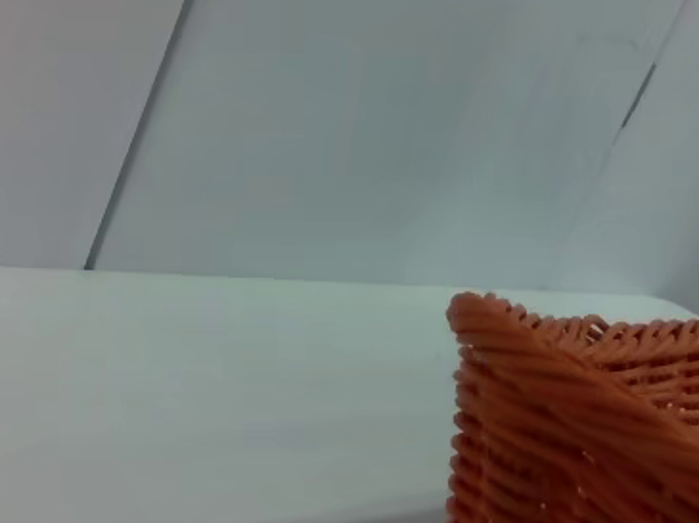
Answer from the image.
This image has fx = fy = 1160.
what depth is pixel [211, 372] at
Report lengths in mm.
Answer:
Roughly 483 millimetres.
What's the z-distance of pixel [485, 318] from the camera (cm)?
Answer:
It's about 29.0 centimetres away.
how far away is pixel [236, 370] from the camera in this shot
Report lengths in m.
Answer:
It's about 0.495 metres away.
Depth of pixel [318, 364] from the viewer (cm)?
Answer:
Looks like 54.1 centimetres.
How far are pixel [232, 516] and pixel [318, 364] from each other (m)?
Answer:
About 0.160 metres apart.
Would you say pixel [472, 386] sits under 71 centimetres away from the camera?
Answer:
Yes
